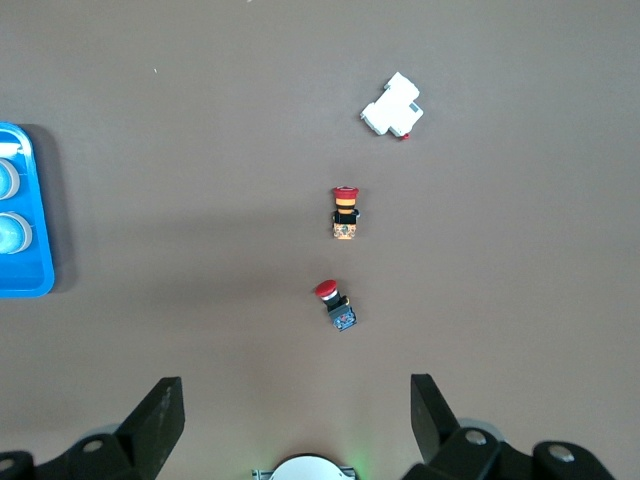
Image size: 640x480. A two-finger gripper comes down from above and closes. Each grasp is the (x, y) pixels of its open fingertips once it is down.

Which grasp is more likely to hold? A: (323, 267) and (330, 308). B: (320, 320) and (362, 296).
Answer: B

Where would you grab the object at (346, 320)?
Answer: [[322, 310], [352, 292]]

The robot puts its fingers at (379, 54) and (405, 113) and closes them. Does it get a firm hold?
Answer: No

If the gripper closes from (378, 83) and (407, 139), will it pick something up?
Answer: Yes

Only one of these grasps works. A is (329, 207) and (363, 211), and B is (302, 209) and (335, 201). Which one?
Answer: A

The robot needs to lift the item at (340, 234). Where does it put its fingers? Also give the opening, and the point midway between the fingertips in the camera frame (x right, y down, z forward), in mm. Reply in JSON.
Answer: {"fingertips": [[327, 212], [364, 212]], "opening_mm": 56, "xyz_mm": [36, -44, 597]}

